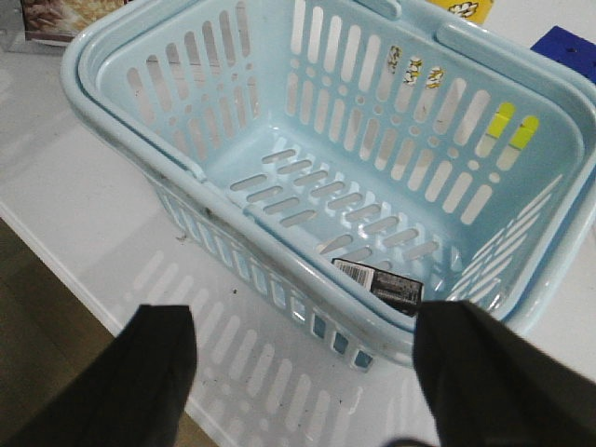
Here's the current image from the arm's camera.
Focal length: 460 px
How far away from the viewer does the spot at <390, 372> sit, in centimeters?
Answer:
approximately 38 cm
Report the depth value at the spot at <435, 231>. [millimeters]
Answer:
approximately 442 mm
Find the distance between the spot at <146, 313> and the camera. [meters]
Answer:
approximately 0.11 m
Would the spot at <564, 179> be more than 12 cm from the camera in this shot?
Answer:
yes
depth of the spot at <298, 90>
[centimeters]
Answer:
approximately 46 cm
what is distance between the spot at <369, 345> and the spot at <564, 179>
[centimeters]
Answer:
approximately 17 cm
